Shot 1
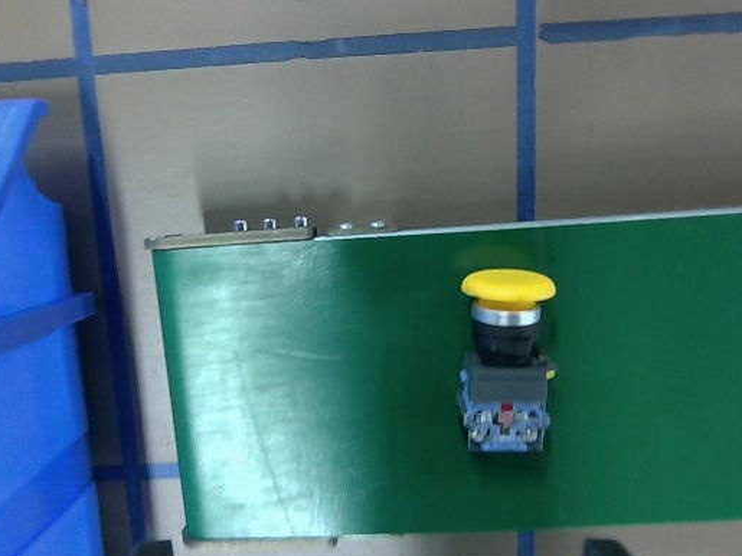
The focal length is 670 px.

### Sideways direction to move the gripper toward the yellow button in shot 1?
right

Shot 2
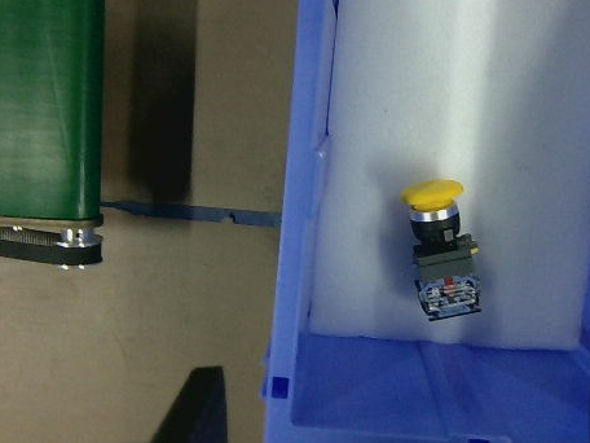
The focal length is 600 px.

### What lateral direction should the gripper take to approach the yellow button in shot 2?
right

